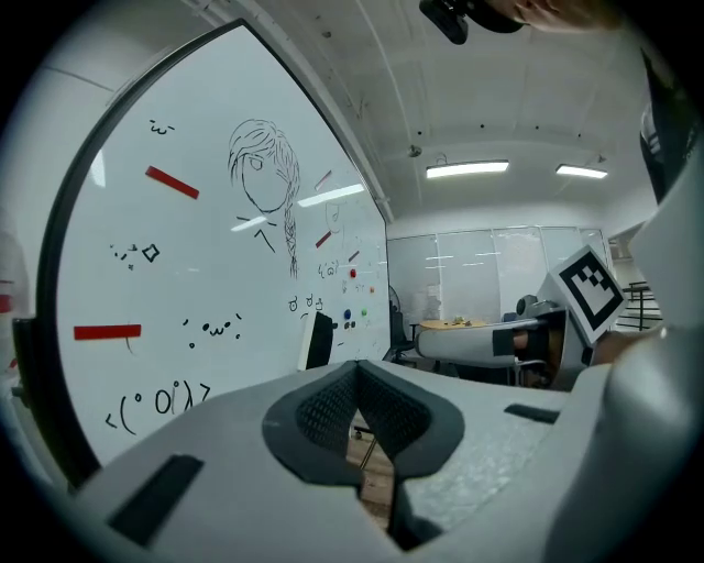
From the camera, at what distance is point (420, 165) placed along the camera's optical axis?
2422 mm

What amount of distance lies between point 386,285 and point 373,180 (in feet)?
5.71

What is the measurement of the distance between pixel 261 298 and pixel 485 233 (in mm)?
3697

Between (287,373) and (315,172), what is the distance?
0.43 meters

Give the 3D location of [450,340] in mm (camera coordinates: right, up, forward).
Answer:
(75, -47, 114)

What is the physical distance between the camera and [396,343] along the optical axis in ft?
8.37

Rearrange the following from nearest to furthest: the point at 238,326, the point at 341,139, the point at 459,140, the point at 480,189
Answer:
the point at 238,326 < the point at 341,139 < the point at 459,140 < the point at 480,189

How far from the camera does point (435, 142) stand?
2.12m

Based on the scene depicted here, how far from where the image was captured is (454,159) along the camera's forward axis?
2.23 meters

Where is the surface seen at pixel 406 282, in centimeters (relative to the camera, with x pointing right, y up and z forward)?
(102.1, -3.5, 311.2)

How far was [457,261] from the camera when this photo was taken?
2801mm

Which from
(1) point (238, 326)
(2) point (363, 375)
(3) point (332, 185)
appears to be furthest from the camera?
(3) point (332, 185)

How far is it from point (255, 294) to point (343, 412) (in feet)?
0.63

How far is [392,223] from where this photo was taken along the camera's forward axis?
333.1 cm

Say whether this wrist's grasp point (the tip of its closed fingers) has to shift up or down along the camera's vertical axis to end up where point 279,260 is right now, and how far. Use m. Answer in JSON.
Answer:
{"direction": "up", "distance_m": 0.086}

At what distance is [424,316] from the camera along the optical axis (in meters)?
2.94

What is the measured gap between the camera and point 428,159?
2.28 metres

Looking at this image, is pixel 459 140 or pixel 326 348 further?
pixel 459 140

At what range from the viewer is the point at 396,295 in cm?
316.2

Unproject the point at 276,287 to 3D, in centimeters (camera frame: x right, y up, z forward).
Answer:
(-12.0, -1.1, 24.6)

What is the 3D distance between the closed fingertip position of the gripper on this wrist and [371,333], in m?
0.60

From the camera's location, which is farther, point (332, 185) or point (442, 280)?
point (442, 280)

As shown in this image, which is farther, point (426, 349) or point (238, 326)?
point (238, 326)

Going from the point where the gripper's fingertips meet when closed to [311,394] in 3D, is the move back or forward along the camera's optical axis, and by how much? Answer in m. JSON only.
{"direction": "back", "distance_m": 0.045}

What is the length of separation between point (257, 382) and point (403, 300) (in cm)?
311.6

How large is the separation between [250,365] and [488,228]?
3.81m

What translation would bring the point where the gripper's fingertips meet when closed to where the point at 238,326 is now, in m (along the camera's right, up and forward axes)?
(-0.152, -0.004, 0.070)
